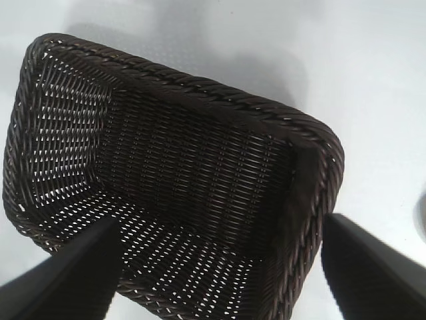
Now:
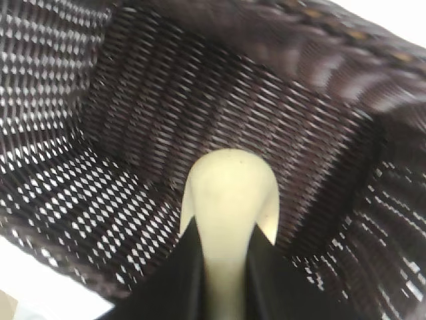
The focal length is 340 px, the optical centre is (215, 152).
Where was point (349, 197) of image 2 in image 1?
[282, 204]
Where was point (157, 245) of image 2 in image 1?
[142, 248]
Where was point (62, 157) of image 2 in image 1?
[82, 194]
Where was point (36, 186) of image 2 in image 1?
[63, 214]
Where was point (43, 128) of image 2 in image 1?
[69, 175]
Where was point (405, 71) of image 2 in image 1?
[248, 111]
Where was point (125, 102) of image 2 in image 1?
[123, 152]
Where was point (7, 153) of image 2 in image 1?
[45, 193]
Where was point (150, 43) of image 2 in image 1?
[136, 110]
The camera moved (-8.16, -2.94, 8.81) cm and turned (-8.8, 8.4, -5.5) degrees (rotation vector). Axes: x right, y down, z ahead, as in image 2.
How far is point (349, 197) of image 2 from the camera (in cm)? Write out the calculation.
Same point in image 1: (282, 204)
Lens distortion: small
With the camera's turn undone = (282, 204) rotated by (8.8, -8.4, 5.5) degrees = (228, 155)
Parallax in x = 228 - 349 = -121 px
Pixels from centre = 228 - 215 = 13 px
Depth = (focal length * move right - pixels from centre * move ahead) / parallax = (340 * (-8.16) - 13 * 8.81) / (-121) = (-2774.4 - 114.53) / (-121) = -2888.93 / (-121) = 23.9 cm
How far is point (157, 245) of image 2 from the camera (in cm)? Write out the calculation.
Same point in image 1: (142, 248)
Lens distortion: small
With the camera's turn undone = (142, 248) rotated by (8.8, -8.4, 5.5) degrees = (84, 187)
Parallax in x = 84 - 157 = -73 px
Pixels from centre = 84 - 215 = -131 px
Depth = (focal length * move right - pixels from centre * move ahead) / parallax = (340 * (-8.16) - (-131) * 8.81) / (-73) = (-2774.4 - (-1154.11)) / (-73) = -1620.29 / (-73) = 22.2 cm
